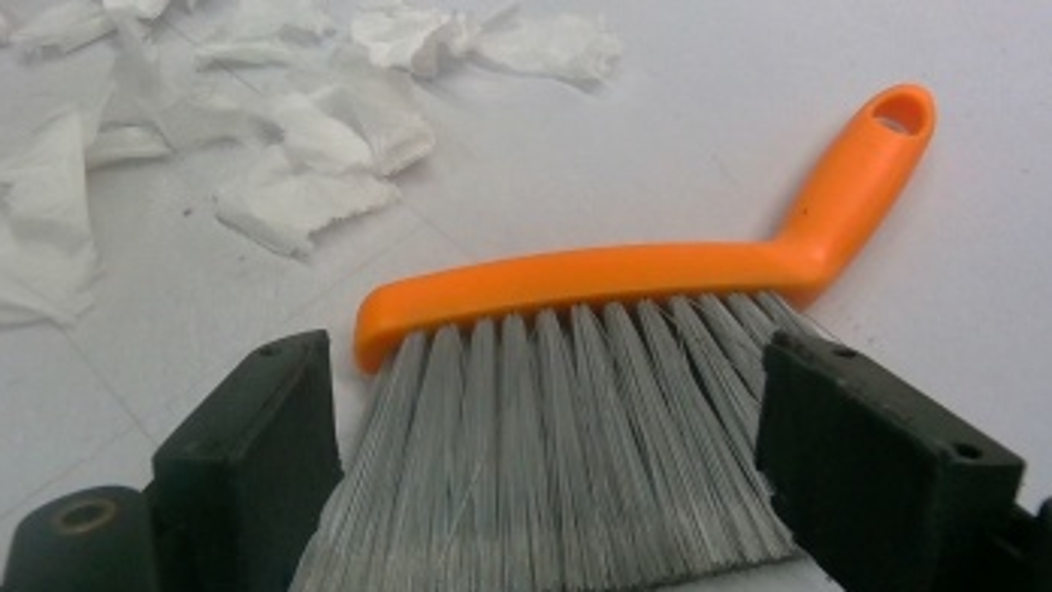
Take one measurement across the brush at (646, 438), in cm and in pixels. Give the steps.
Physical size ≈ 7.8 cm
Opposite edges: (573, 251), (700, 575)
Apparent size = sqrt((700 - 573)^2 + (575 - 251)^2) = 348 px
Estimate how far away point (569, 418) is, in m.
0.14
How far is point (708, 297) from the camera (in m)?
0.16
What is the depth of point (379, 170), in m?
0.20
